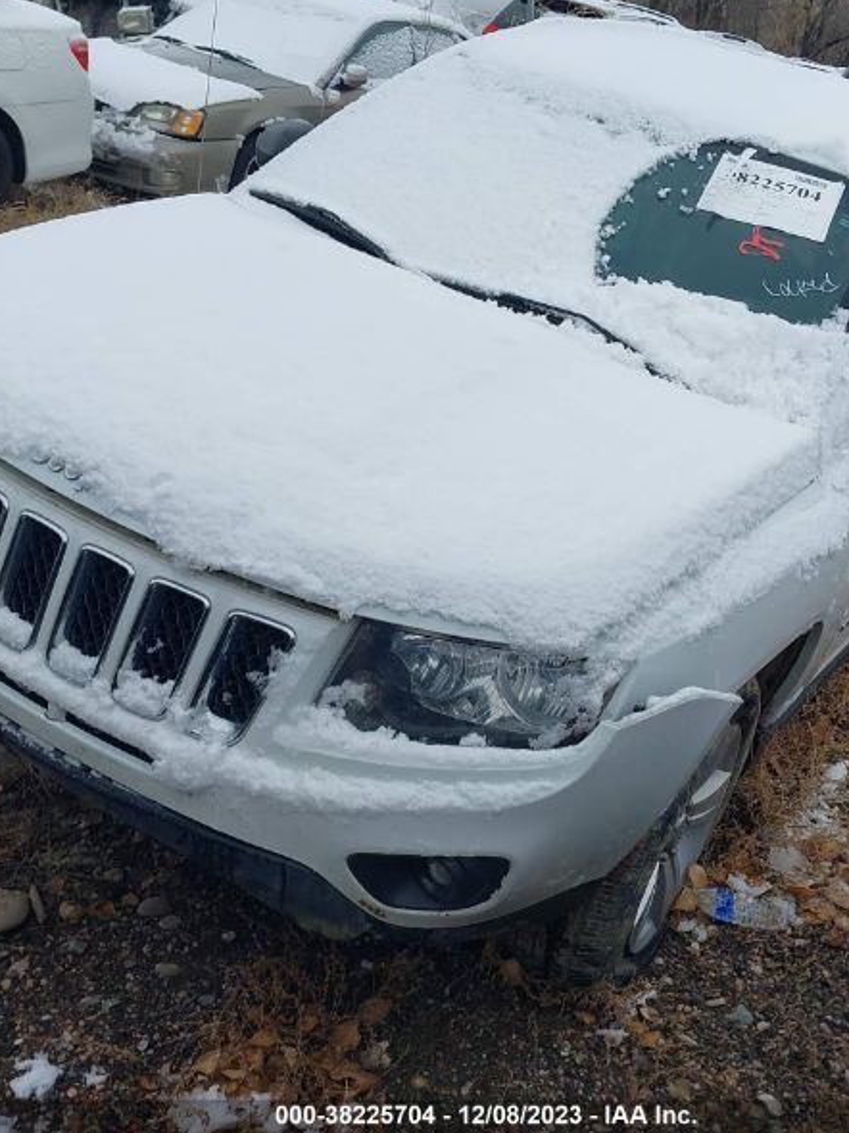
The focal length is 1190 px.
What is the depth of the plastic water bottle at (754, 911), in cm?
280.3
